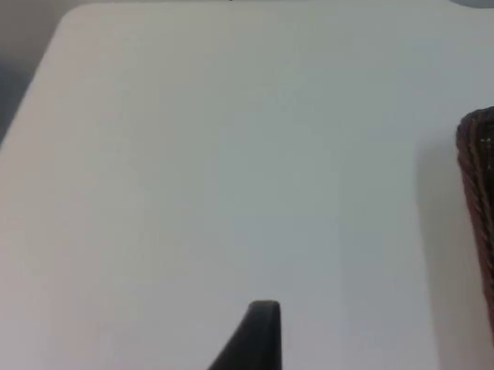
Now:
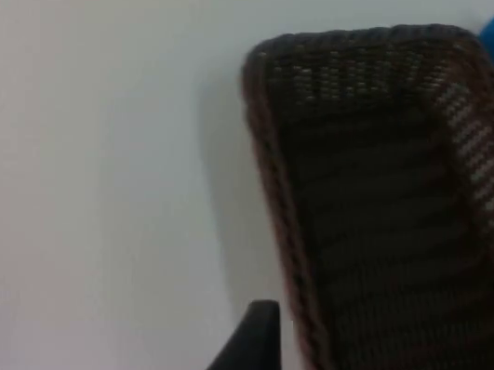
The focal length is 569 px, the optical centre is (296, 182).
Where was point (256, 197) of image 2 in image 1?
[458, 233]
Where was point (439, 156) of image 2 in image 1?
out of view
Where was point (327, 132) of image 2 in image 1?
out of view
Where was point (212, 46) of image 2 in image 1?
[432, 122]
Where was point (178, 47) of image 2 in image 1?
[405, 122]
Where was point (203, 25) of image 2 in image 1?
[426, 108]
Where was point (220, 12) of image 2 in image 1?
[441, 100]
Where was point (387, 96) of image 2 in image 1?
out of view
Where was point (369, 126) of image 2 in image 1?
out of view
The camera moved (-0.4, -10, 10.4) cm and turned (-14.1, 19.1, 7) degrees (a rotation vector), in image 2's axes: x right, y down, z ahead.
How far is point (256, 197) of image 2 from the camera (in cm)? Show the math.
In image 1: (458, 233)
Lens distortion: small
With the camera's turn undone = (458, 233) rotated by (14.1, -19.1, -7) degrees = (261, 84)
Shift in y = 84 - 197 = -113 px
Pixels from centre = 84 - 182 = -98 px
Depth = (focal length × move down - pixels from centre × move ahead) / shift = (569 × (-10) - (-98) × 10.4) / (-113) = (-5690 - (-1019.2)) / (-113) = -4670.8 / (-113) = 41.3 cm
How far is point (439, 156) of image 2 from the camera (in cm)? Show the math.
In image 1: out of view, so can't triangulate
Depth ≈ 44.5 cm
